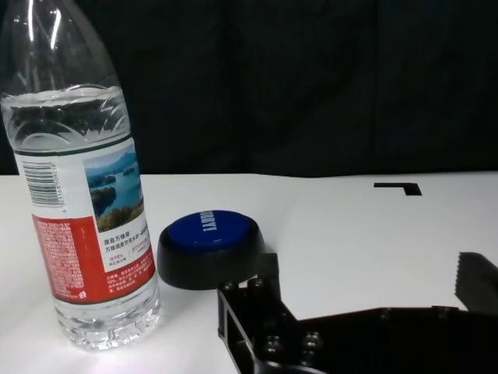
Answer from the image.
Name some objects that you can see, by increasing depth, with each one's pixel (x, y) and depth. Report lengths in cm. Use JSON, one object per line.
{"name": "clear plastic water bottle", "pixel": [65, 117], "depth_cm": 23.8}
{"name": "blue push button", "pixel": [214, 231], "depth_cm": 35.7}

